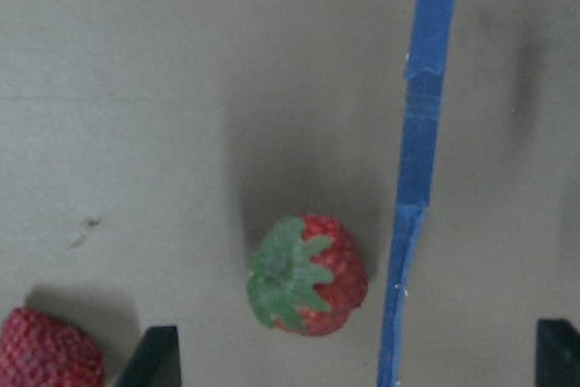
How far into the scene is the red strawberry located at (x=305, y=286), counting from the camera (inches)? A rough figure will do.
about 6 inches

